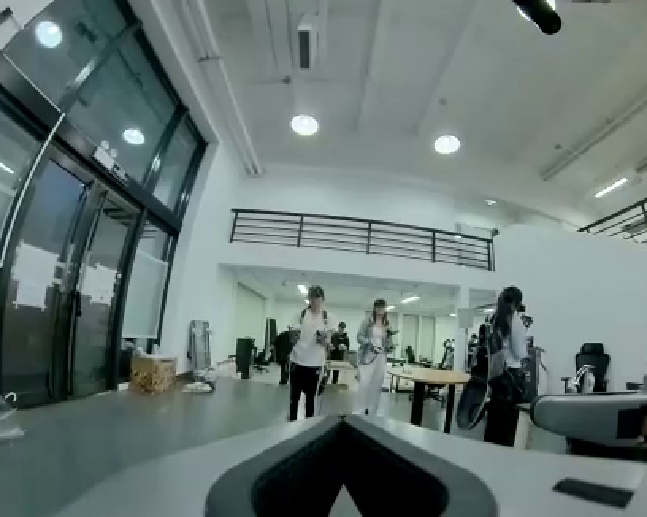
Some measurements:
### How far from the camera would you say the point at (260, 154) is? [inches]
Approx. 234.7 inches

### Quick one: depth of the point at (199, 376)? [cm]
Approx. 360.0 centimetres

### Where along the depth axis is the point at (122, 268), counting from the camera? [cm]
Approx. 278.0 centimetres

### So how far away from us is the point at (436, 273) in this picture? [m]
Approx. 5.304 metres

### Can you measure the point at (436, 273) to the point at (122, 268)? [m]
Approx. 5.970 metres

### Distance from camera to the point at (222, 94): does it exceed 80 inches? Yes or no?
Yes

